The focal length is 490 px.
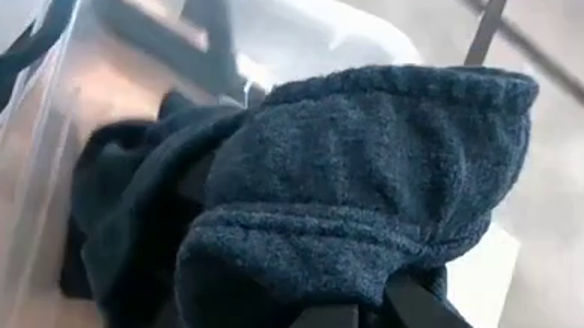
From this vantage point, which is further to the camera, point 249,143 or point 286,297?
point 249,143

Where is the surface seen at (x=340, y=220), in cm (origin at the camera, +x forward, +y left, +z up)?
(9.5, -1.0, -1.1)

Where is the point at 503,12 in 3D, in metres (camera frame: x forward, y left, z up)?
(1.694, -0.732, 0.520)

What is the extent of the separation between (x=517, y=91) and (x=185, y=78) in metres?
0.304

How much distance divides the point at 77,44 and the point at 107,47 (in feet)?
0.064

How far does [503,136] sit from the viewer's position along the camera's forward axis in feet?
0.332

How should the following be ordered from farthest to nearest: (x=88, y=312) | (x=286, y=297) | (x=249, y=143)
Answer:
(x=88, y=312) → (x=249, y=143) → (x=286, y=297)

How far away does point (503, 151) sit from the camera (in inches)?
3.99

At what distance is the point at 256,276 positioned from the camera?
94mm

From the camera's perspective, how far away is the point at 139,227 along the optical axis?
0.154 metres

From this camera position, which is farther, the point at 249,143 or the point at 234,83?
the point at 234,83

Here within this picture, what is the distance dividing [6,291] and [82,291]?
0.042 meters

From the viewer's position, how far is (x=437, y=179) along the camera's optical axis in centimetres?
10.0

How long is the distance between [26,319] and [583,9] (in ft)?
7.061

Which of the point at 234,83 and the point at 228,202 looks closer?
the point at 228,202

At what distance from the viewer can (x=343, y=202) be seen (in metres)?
0.099

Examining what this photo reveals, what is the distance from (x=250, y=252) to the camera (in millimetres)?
95

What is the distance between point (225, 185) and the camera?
0.361 feet

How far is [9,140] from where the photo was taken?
12.68 inches

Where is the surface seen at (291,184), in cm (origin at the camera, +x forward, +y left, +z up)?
(10.3, 0.0, -0.4)

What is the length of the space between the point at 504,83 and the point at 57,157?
30.3 cm

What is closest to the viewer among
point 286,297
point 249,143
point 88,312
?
point 286,297

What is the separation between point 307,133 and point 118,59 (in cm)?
29.2
